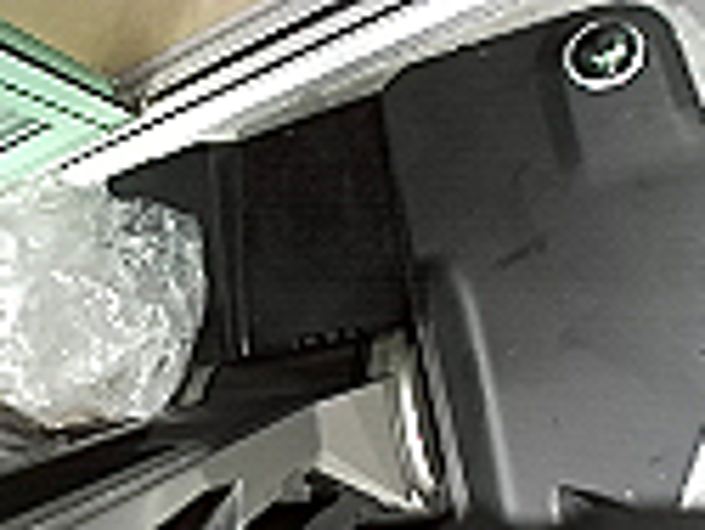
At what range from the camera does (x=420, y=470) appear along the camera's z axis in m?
0.331

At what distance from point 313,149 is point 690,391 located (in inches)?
14.66

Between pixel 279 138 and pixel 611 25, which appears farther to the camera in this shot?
pixel 279 138

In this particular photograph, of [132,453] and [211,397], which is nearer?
[132,453]

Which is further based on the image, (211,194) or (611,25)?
(211,194)

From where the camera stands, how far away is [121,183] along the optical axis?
0.576 meters

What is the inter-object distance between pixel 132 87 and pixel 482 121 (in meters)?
0.648

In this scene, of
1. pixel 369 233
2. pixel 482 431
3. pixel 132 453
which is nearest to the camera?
pixel 132 453

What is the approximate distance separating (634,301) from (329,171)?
0.922 feet

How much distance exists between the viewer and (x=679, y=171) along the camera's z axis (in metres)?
0.369

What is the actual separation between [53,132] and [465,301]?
2.482 feet

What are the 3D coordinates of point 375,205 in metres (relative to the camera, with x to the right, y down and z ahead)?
(0.020, -0.054, 0.465)

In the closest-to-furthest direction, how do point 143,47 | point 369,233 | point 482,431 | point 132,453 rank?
point 132,453, point 482,431, point 369,233, point 143,47

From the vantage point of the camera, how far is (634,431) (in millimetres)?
352

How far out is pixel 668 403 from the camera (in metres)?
0.349

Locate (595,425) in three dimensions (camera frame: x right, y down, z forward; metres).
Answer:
(0.167, 0.111, 0.359)

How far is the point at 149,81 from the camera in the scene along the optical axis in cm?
82.2

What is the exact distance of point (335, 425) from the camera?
0.266 m

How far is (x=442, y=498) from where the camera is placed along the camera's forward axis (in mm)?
349

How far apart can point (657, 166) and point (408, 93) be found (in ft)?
0.652

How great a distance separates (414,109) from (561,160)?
0.413 feet

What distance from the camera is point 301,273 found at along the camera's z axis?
0.484 meters

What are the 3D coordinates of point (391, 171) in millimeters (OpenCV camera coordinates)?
(33, -80, 438)
